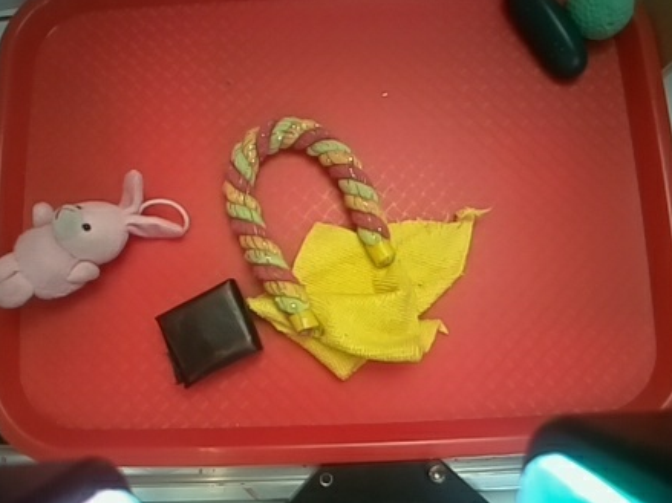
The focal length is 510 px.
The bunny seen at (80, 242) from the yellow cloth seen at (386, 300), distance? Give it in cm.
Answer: 17.0 centimeters
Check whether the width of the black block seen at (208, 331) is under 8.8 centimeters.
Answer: yes
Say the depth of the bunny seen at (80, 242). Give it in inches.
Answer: 10.8 inches
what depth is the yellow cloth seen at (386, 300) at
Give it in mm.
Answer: 268 millimeters
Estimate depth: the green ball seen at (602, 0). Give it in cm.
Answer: 28.3 centimeters
